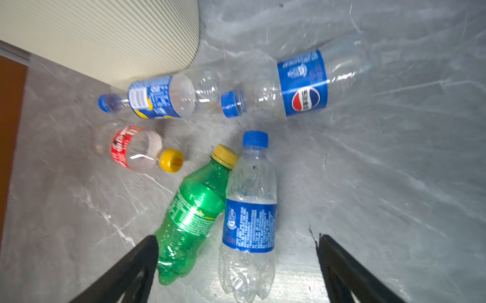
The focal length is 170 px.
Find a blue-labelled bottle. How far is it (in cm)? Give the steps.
Position in the image: (247, 253)
Edges: (225, 216), (276, 217)
Size in the image = sqrt((276 - 225)^2 + (217 - 216)^2) = 51 px
Physical size ≈ 5.1 cm
Distance = focal length * physical size / size in the image = 170 * 5.1 / 51 = 17.0 cm
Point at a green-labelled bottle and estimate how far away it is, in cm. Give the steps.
Position in the image: (196, 206)
Edges: (171, 203), (212, 225)
Size in the image = sqrt((212 - 171)^2 + (225 - 203)^2) = 47 px
Physical size ≈ 5.2 cm
Distance = focal length * physical size / size in the image = 170 * 5.2 / 47 = 18.8 cm
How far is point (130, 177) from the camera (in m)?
0.30
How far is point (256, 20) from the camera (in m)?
0.26
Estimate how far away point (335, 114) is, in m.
0.20
